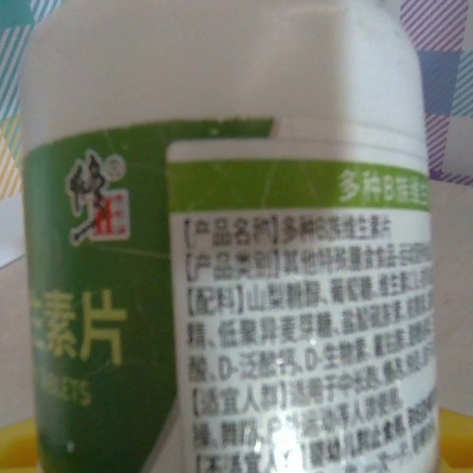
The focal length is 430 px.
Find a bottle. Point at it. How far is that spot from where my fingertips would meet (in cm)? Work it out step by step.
Where the fingertips would meet: pixel (250, 413), depth ≈ 9.3 cm
Bottle: pixel (227, 175), depth ≈ 5.0 cm
Forward = object depth − fingertip depth = 5.0 − 9.3 = -4.3 cm
Right of the fingertips ≈ -0.3 cm
Down from the fingertips ≈ -4.4 cm
Distance = √(forward² + right² + down²) = √((-4.3)² + (-0.3)² + (-4.4)²) = 6.2 cm
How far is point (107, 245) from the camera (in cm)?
5.2
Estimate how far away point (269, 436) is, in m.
0.050
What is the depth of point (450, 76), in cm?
59.8
